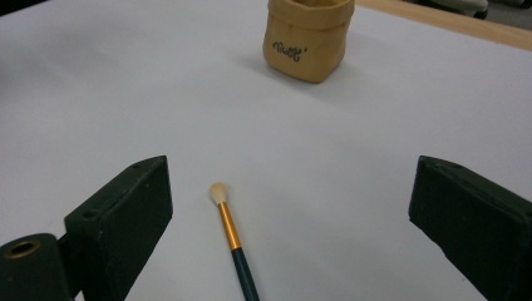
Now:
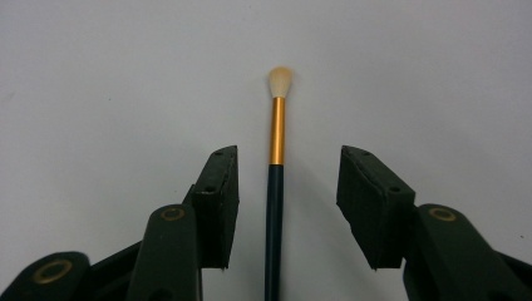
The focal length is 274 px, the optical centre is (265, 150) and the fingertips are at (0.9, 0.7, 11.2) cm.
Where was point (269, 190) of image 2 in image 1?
[238, 271]
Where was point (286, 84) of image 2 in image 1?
[224, 193]
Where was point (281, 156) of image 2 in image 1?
[237, 241]
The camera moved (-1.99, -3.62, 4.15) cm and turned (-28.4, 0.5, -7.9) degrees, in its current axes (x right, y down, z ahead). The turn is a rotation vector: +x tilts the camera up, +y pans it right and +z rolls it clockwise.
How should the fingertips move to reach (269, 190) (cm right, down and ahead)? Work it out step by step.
In image 1: (238, 271)
Lens distortion: small
Without the rotation = (238, 271) rotated by (28.4, -0.5, 7.9) degrees = (232, 124)
Shift in y = 124 − 190 = -66 px
Pixels from centre = 124 − 150 = -26 px
Depth = (focal length × move down − pixels from centre × move ahead) / shift = (274 × (-3.62) − (-26) × 4.15) / (-66) = (-991.88 − (-107.9)) / (-66) = -883.98 / (-66) = 13.4 cm
Right of the camera = (x − centre x) × depth / focal length = (269 − 265) × 13.4 / 274 = 0.2 cm
Down from the camera = (y − centre y) × depth / focal length = (190 − 150) × 13.4 / 274 = 2.0 cm
Offset = (right, down, depth) − fingertips = (0.2, 2.0, 13.4) − (0.9, 0.7, 11.2) = (-0.7, 1.3, 2.2) cm
Would closing now pinch that exact spot? no
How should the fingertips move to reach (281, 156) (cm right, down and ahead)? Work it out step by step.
In image 1: (237, 241)
Lens distortion: small
Without the rotation = (237, 241) rotated by (28.4, -0.5, 7.9) degrees = (233, 97)
Shift in y = 97 − 156 = -59 px
Pixels from centre = 97 − 150 = -53 px
Depth = (focal length × move down − pixels from centre × move ahead) / shift = (274 × (-3.62) − (-53) × 4.15) / (-59) = (-991.88 − (-219.95)) / (-59) = -771.93 / (-59) = 13.1 cm
Right of the camera = (x − centre x) × depth / focal length = (281 − 265) × 13.1 / 274 = 0.8 cm
Down from the camera = (y − centre y) × depth / focal length = (156 − 150) × 13.1 / 274 = 0.3 cm
Offset = (right, down, depth) − fingertips = (0.8, 0.3, 13.1) − (0.9, 0.7, 11.2) = (-0.1, -0.4, 1.9) cm
Would closing now pinch that exact spot? no
